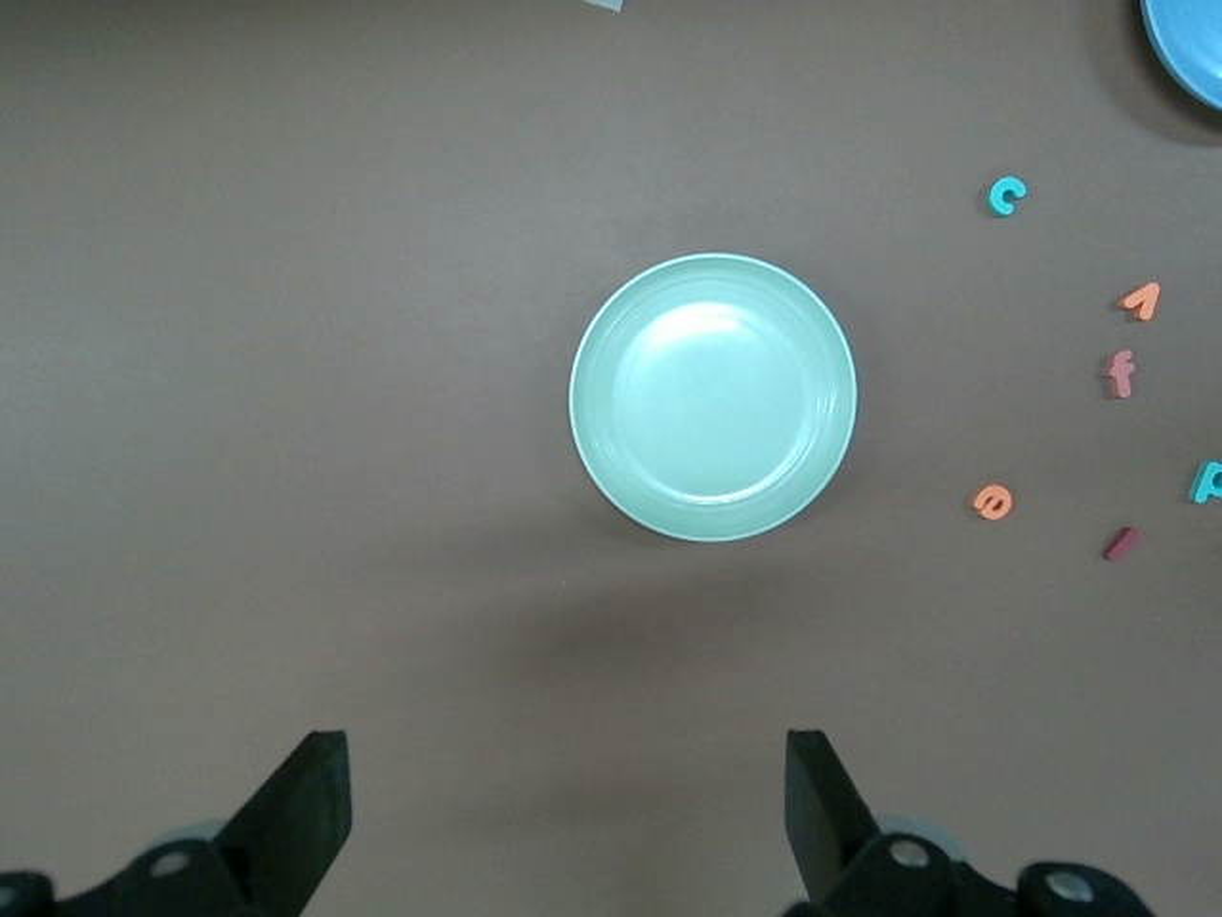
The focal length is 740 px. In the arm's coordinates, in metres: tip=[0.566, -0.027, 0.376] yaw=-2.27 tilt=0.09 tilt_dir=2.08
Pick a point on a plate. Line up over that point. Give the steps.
Plate: pixel (715, 383)
Spot straight below the gripper: (618, 468)
Offset right in the picture ≈ 0.070 m
Offset up in the picture ≈ 0.057 m
Picture right, in the arm's axes = (cos(yaw), sin(yaw)) = (cos(-2.27), sin(-2.27)) = (-0.644, -0.765)
Picture up, in the arm's axes = (-sin(yaw), cos(yaw)) = (0.765, -0.644)
Move = offset right · picture right + offset up · picture up = 0.070 · (-0.644, -0.765) + 0.057 · (0.765, -0.644) = (-0.001, -0.090) m
New position = tip + move = (0.566, -0.027) + (-0.001, -0.090) = (0.565, -0.117) m
Length of the move = √((-0.001)² + (-0.090)²) = 0.090 m
Lined up before the move (within 0.02 m)? 0.090 ≥ 0.02, so no
